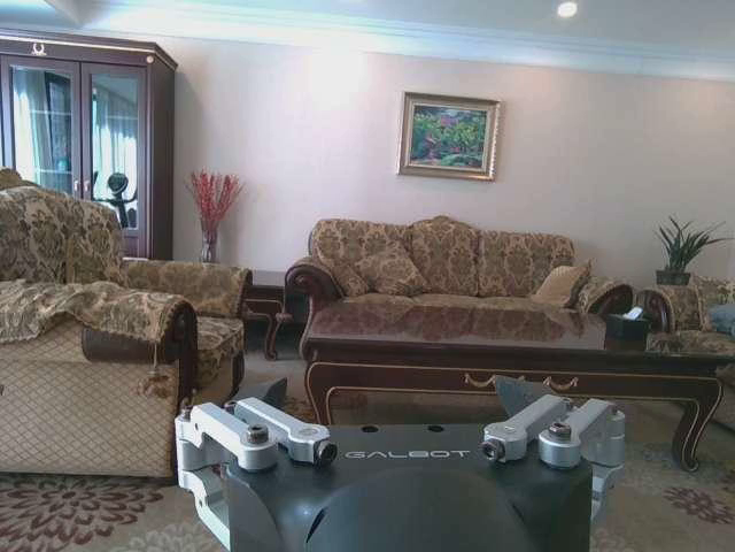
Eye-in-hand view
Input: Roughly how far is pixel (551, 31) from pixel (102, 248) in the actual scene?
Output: 3.53 metres
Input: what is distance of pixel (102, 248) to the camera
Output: 2.06 metres
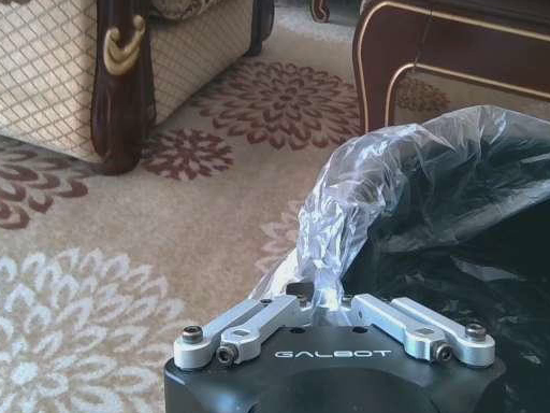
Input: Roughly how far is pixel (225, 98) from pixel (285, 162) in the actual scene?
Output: 0.36 metres
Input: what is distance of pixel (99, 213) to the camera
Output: 0.82 metres
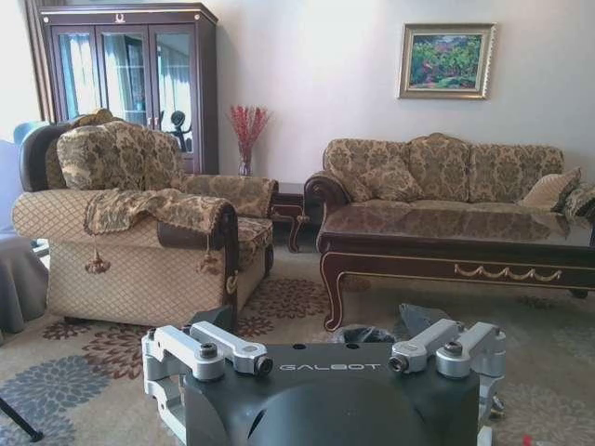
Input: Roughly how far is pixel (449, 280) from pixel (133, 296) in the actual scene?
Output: 1.46 metres
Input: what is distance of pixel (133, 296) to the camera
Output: 1.68 metres
